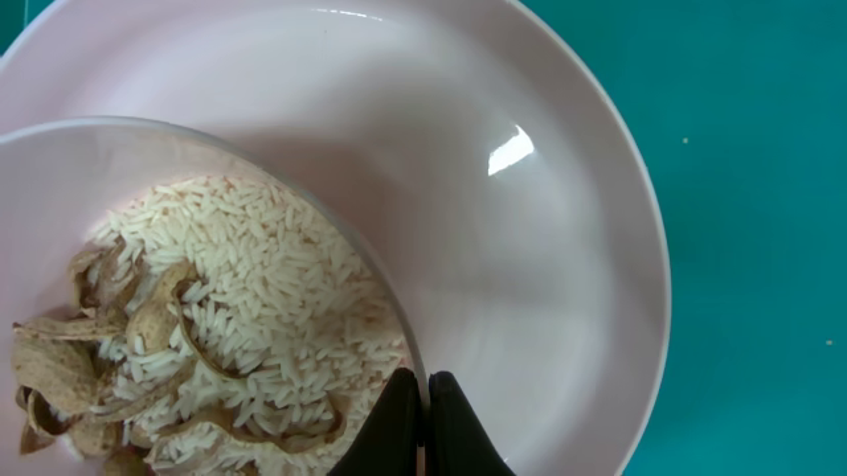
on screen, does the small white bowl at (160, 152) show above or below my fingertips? above
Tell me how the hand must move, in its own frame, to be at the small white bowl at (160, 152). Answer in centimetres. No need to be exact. left 7 / up 4 / forward 4
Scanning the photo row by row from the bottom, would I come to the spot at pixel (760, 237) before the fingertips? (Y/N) N
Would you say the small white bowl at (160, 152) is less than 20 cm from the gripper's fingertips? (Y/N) Y
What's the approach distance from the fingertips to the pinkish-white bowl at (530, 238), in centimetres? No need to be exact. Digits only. 4
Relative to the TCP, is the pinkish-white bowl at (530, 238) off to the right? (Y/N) Y
